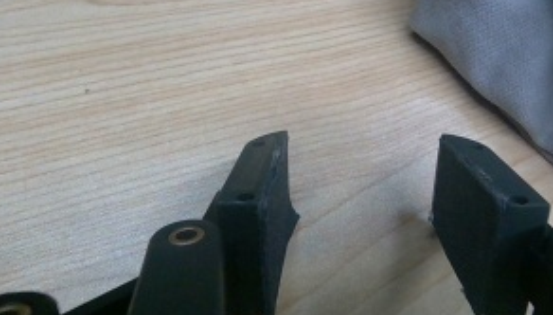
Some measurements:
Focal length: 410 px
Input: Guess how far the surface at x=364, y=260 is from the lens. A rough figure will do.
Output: 10 cm.
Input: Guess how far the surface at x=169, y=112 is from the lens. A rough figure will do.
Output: 13 cm.
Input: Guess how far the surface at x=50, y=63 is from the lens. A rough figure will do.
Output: 14 cm.
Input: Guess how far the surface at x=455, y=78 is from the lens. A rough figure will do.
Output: 13 cm.
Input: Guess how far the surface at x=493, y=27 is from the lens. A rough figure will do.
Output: 11 cm.
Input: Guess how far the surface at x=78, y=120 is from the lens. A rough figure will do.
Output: 13 cm.
